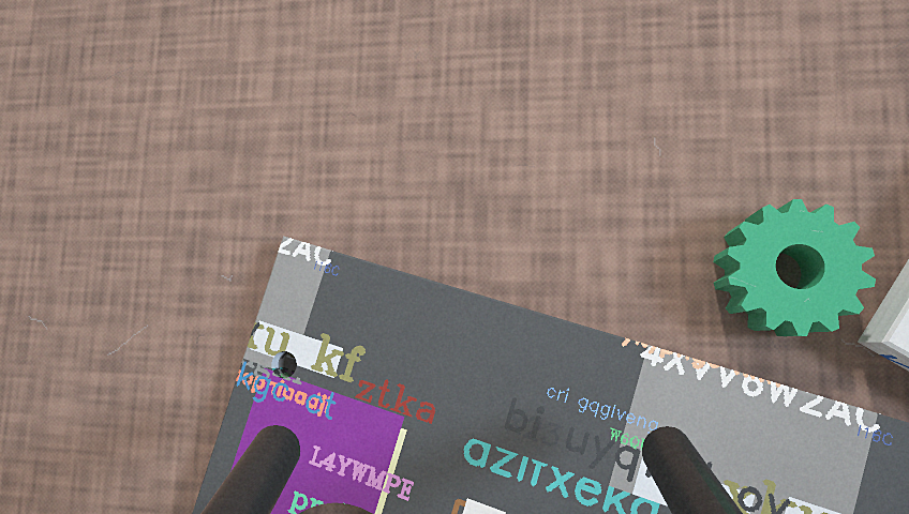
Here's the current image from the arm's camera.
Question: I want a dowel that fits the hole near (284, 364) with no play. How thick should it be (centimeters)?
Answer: 0.7

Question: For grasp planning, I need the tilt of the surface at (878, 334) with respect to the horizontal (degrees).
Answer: 90

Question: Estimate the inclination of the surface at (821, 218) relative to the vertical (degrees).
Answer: 89

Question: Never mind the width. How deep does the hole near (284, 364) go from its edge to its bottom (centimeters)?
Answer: 0.7

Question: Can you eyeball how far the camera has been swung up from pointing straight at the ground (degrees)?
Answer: 13

